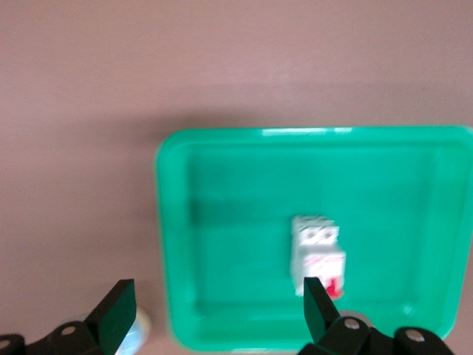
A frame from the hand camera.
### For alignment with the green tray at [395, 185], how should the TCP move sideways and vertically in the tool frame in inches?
Right: 7 inches, up: 1 inch

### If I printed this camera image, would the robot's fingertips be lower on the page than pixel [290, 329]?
No

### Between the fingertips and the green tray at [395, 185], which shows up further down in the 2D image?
The fingertips

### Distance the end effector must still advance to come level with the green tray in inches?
Roughly 6 inches

